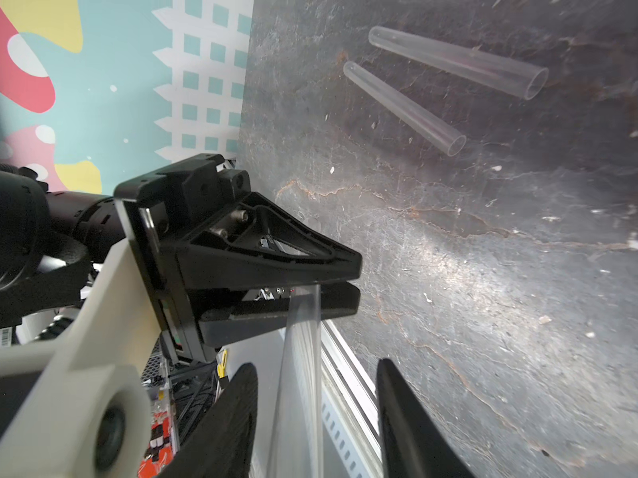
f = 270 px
> Tell me how far into the scene pixel x=234, y=271 sits, measured from the camera.
Around 0.122 m
> camera to pixel x=65, y=427 longer than camera to pixel x=288, y=221?
No
> Which of pixel x=206, y=309 or pixel x=97, y=288 is the shorter distance from the camera?
Pixel x=97, y=288
> Measure the straight-line distance from pixel x=95, y=134 to pixel x=65, y=427.
Around 0.624 m
> Does pixel x=95, y=134 lie beyond 1 m of the camera?
No
> depth from camera for pixel x=603, y=97
Around 0.132 m
